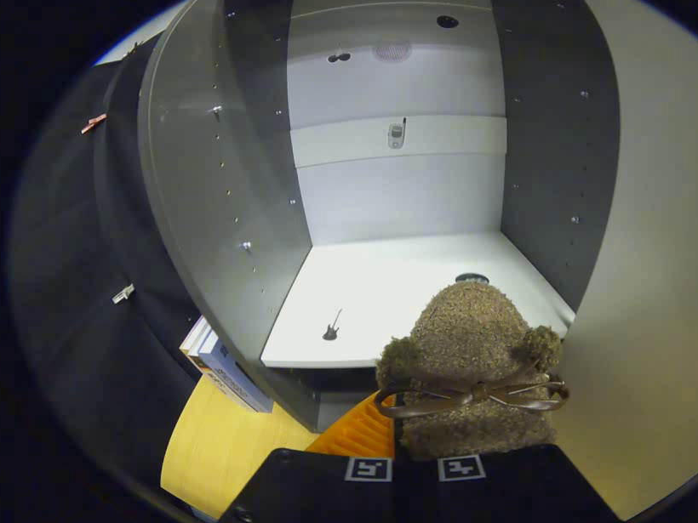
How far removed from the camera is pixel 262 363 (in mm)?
263

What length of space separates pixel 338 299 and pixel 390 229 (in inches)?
7.99

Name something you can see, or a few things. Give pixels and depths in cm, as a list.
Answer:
- white cabinet shelf [376, 280]: 37.4 cm
- brown fuzzy shoe [471, 335]: 11.4 cm
- shoe cabinet [222, 199]: 23.6 cm

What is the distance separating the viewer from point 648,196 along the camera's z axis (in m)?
0.10

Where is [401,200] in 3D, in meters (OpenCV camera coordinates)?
(0.084, -0.118, 0.452)

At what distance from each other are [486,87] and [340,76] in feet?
0.75

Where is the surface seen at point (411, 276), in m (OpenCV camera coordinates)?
(0.083, 0.024, 0.366)

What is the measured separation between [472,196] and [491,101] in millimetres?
193

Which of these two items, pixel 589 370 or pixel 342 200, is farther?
pixel 342 200

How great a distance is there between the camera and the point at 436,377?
105 mm

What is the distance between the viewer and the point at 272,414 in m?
0.51

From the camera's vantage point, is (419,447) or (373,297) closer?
(419,447)

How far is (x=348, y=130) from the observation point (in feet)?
1.30

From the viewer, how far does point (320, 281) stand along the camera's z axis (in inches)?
15.46

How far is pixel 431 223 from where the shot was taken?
1.533 feet

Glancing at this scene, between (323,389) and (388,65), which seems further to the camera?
(323,389)

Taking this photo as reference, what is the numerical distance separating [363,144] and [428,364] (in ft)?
1.29

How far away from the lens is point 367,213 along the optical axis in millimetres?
473
